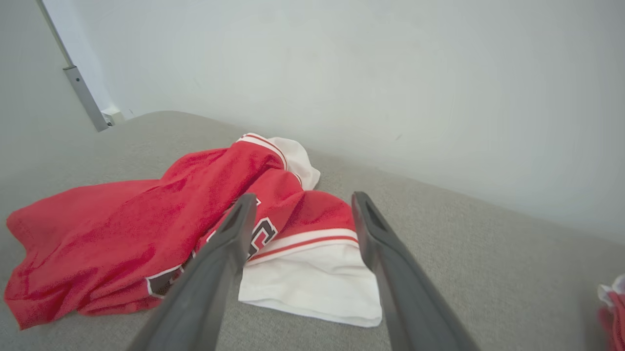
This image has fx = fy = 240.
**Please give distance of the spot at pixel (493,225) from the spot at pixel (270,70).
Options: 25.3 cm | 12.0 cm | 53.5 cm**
53.5 cm

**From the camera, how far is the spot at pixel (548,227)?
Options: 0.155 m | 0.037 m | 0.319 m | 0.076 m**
0.319 m

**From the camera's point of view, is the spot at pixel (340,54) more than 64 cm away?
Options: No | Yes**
No

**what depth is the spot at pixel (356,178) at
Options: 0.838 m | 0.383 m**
0.383 m

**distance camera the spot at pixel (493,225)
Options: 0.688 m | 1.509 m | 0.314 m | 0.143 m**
0.314 m

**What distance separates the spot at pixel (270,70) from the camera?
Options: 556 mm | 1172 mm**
556 mm

